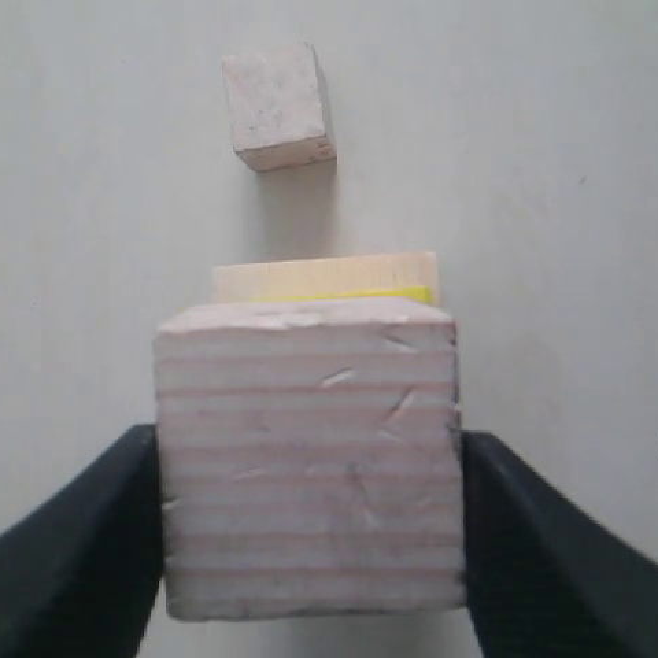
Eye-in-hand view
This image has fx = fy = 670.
**Question:** Suppose a radar at the camera lens pinged once. Would the echo off the large cube at 307,414 arrive after the echo off the tiny cube at 277,102?
**Answer:** no

**Question:** If both were the same real size, which would look bigger in the photo: the tiny cube at 277,102 or the large cube at 307,414?
**Answer:** the large cube

